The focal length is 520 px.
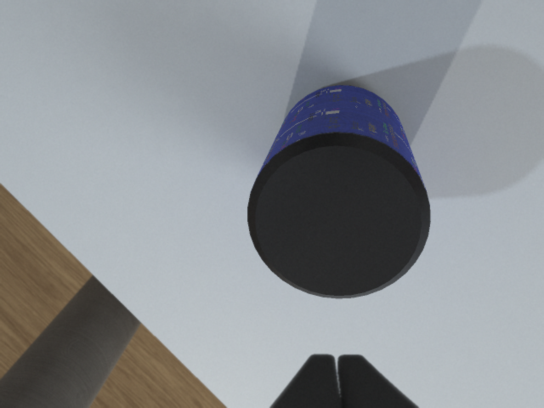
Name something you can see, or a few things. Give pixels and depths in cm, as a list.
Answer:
- can (339, 196): 20.2 cm

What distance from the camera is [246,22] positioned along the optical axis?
0.288 m

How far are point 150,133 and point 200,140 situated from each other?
3.1 cm

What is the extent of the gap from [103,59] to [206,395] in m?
1.248

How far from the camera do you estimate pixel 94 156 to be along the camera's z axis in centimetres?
33.3

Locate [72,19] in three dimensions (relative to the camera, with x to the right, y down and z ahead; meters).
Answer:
(-0.115, -0.107, 0.300)

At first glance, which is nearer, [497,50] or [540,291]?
[497,50]

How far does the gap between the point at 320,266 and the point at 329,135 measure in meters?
0.055

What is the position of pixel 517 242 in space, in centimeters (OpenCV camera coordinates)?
(14.9, 2.4, 31.6)

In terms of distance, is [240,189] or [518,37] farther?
[240,189]

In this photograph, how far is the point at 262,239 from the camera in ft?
0.703

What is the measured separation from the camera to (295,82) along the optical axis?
297mm

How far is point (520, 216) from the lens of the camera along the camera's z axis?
30.9cm

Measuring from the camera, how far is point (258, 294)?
1.168ft

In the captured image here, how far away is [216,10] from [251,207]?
0.440 feet

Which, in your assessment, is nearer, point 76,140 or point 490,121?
point 490,121

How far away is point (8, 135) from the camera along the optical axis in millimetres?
335

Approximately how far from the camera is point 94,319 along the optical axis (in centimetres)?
58.8
